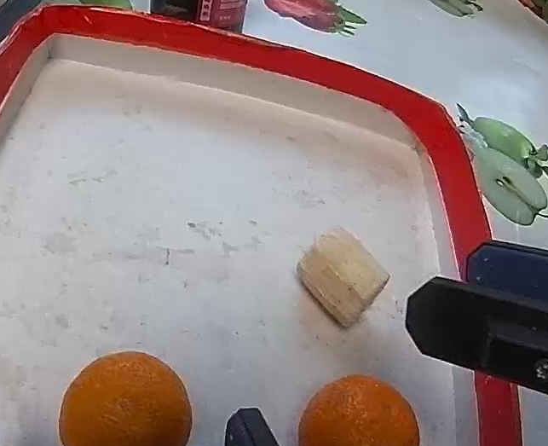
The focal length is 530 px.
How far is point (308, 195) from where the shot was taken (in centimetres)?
22.1

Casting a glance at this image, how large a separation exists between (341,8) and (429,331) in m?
0.311

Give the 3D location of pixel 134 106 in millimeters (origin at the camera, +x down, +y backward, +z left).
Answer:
(-53, -226, 60)

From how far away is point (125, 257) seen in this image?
0.578ft

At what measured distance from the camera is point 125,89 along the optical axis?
23.2 cm

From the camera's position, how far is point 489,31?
0.437 m

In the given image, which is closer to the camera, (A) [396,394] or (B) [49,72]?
(A) [396,394]

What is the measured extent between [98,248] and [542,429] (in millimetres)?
193

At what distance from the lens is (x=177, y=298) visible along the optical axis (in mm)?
173

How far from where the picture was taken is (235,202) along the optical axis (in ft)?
0.678

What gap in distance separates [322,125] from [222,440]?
0.160m

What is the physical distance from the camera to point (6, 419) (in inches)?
5.11

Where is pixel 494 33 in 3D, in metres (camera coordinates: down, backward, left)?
(-0.174, -0.439, -0.216)

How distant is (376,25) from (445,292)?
0.979 ft

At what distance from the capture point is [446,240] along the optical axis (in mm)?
226

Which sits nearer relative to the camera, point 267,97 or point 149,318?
point 149,318

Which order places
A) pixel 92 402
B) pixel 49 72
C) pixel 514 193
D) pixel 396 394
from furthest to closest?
pixel 514 193
pixel 49 72
pixel 396 394
pixel 92 402
